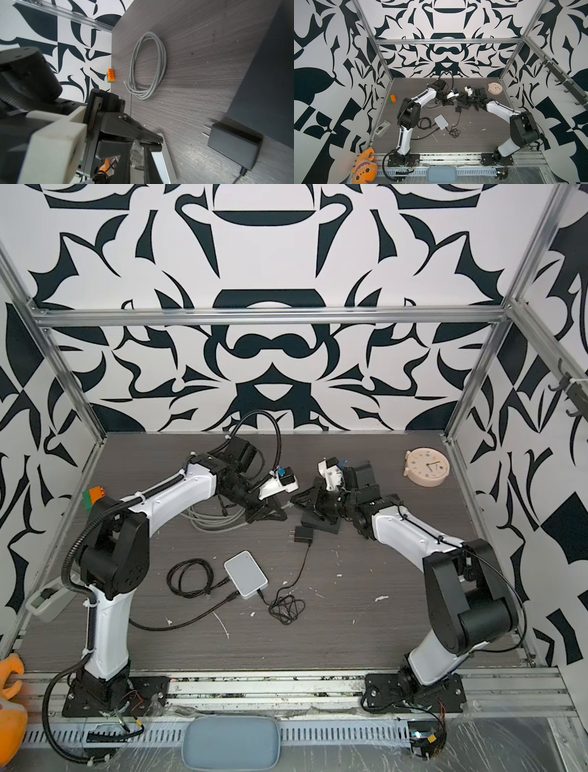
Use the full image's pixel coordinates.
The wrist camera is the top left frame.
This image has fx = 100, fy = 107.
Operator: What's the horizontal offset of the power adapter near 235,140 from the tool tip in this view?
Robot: 12.3 cm to the right to line up with the power adapter near 235,140.
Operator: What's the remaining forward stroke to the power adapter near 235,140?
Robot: 2.9 cm in the pointing direction.
